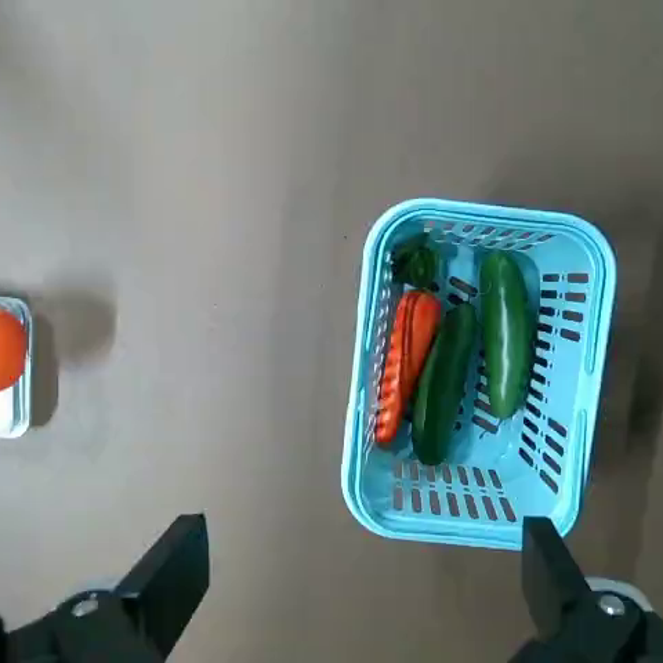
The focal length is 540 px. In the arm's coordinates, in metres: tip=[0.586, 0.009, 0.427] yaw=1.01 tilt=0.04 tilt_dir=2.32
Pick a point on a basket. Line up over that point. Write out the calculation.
Basket: at (488, 216)
Where the gripper would land: (387, 357)
Gap right in the picture ~ 0.082 m
Gap up in the picture ~ 0.125 m
Picture right, in the arm's axes = (cos(yaw), sin(yaw)) = (cos(1.01), sin(1.01)) = (0.532, 0.847)
Picture up, in the arm's axes = (-sin(yaw), cos(yaw)) = (-0.847, 0.532)
Move = gap right * picture right + gap up * picture up = 0.082 * (0.532, 0.847) + 0.125 * (-0.847, 0.532) = (-0.062, 0.136) m
New position = tip + move = (0.586, 0.009) + (-0.062, 0.136) = (0.524, 0.145) m
Distance to move = sqrt((-0.062)**2 + 0.136**2) = 0.149 m
Lined up to begin with (within 0.02 m)? 0.149 >= 0.02, so no
